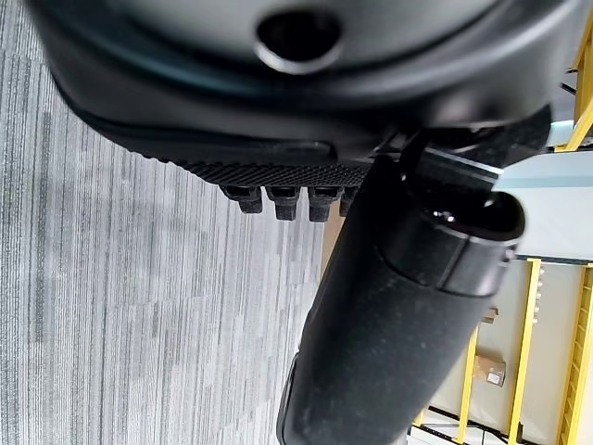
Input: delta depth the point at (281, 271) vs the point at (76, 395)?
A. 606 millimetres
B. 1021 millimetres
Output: A
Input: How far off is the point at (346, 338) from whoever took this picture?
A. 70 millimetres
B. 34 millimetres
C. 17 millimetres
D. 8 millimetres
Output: A
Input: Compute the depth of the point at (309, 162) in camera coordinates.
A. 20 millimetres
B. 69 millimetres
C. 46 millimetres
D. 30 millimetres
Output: B
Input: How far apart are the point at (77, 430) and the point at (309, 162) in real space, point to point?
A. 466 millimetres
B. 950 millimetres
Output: B
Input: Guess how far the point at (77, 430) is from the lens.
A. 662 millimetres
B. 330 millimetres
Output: A
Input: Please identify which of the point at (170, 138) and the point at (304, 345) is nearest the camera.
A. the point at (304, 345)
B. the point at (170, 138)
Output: B
